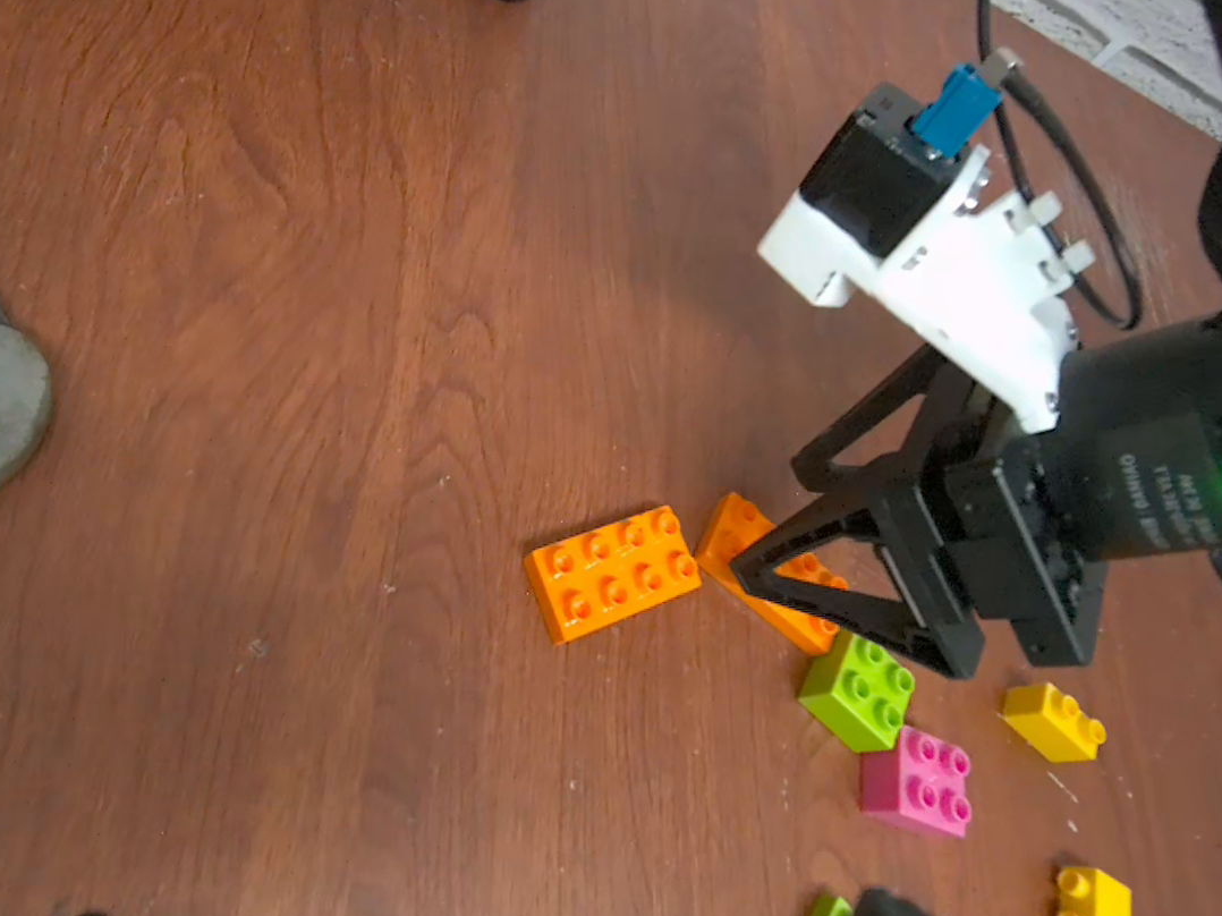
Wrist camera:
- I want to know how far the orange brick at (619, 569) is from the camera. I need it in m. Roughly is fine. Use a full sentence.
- From where the picture was taken, the orange brick at (619, 569) is about 0.28 meters away.
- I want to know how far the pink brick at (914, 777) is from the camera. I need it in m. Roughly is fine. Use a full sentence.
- From where the picture was taken, the pink brick at (914, 777) is about 0.29 meters away.
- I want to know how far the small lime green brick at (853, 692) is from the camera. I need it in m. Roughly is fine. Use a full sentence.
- From where the picture was taken, the small lime green brick at (853, 692) is about 0.29 meters away.
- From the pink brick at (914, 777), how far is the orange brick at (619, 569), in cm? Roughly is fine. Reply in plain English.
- Straight-line distance, the pink brick at (914, 777) to the orange brick at (619, 569): 14 centimeters.
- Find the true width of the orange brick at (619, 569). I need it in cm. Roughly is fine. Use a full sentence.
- The real-world width of the orange brick at (619, 569) is close to 3 centimeters.
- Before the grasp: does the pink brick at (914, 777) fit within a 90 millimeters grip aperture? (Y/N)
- Y
